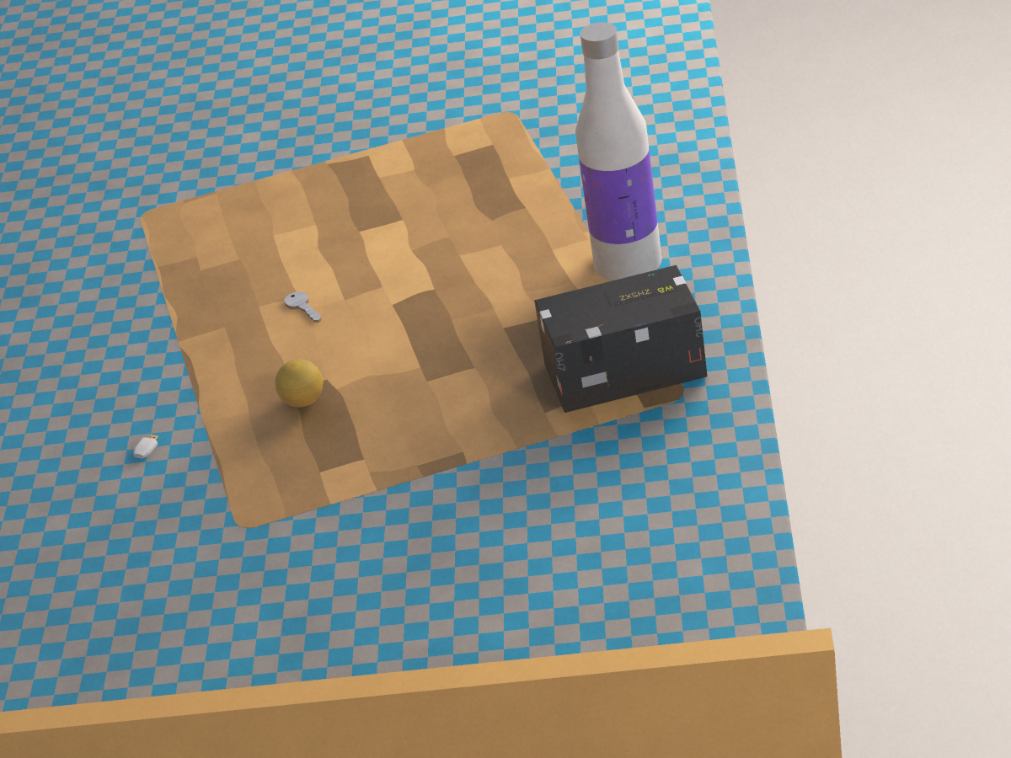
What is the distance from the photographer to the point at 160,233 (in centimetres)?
214.1

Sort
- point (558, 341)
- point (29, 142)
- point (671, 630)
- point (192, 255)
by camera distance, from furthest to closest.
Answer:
point (29, 142) → point (192, 255) → point (558, 341) → point (671, 630)

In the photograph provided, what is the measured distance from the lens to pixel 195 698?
1504 mm

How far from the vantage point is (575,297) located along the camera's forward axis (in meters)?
1.85

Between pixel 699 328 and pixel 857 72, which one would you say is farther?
pixel 857 72

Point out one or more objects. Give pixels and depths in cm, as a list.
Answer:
- bottle (615,164): 190.5 cm
- plug (146,446): 187.8 cm

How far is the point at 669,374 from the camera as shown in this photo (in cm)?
184.8

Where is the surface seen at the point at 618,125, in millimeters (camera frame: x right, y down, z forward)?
(94, -210, 1889)

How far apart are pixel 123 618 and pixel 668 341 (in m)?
0.48

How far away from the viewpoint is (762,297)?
3.08 metres

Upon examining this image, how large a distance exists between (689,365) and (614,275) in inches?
6.36

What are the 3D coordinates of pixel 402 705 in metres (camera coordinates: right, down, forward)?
(-0.067, 0.213, 1.488)

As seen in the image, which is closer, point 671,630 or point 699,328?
point 671,630

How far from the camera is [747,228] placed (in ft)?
10.52

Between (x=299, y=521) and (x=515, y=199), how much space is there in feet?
1.49

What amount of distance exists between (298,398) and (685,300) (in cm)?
32.8

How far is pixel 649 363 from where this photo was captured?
183.7cm

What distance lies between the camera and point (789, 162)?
3.32 m
